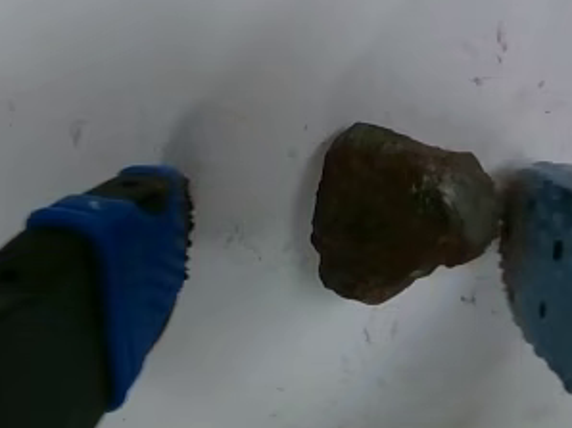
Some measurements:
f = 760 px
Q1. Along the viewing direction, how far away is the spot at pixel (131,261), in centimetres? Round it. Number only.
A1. 11

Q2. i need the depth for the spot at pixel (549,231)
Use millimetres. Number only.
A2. 115

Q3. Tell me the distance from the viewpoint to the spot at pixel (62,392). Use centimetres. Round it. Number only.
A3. 10

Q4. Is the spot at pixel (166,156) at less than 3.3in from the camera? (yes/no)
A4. no

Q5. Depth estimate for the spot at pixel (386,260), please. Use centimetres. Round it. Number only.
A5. 11

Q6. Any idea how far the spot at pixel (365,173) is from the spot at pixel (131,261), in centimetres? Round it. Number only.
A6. 4

